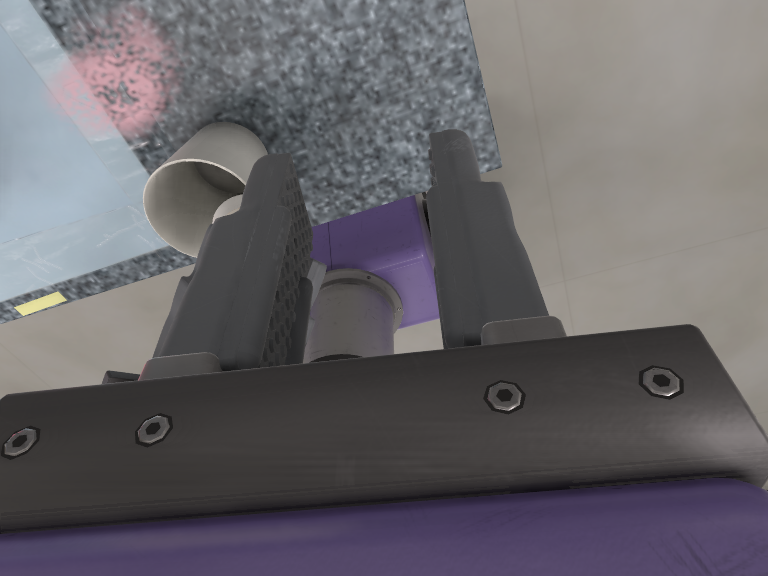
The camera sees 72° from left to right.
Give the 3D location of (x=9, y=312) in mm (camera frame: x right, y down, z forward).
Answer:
(-339, 22, 477)

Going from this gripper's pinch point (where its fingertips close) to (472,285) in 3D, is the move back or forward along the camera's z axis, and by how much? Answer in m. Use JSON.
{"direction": "back", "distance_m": 0.058}

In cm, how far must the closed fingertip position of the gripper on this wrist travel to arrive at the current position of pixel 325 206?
26.4

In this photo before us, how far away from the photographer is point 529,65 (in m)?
1.064

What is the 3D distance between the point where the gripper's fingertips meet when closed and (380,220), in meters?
0.818

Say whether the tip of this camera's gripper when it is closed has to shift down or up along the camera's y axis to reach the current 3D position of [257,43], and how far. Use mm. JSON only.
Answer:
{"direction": "up", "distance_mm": 126}

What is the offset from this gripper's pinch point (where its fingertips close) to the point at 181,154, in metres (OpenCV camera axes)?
(-0.115, -0.050, 0.161)

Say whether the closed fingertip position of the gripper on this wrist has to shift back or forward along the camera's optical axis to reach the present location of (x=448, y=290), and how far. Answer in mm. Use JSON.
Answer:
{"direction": "back", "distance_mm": 58}

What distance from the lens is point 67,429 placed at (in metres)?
0.068

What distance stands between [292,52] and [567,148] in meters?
0.974

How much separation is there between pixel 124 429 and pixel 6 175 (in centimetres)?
42.0

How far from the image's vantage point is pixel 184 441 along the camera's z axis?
0.064 metres

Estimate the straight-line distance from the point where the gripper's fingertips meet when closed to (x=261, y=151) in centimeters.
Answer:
23.8

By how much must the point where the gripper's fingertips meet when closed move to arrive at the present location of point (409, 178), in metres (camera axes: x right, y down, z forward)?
(0.024, -0.053, 0.244)

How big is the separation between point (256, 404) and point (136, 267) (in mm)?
427

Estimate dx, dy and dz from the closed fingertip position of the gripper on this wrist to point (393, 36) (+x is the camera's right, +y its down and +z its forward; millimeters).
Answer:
(11, -130, 182)

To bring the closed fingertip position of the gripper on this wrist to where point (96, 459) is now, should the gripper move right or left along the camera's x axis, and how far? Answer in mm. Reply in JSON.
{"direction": "left", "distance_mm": 30}

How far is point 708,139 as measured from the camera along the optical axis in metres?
1.165

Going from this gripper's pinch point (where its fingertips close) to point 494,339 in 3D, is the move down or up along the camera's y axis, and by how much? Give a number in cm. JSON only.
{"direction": "down", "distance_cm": 3.7}

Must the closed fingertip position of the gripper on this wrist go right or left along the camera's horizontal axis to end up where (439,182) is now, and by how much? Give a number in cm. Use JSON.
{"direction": "right", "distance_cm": 1.7}
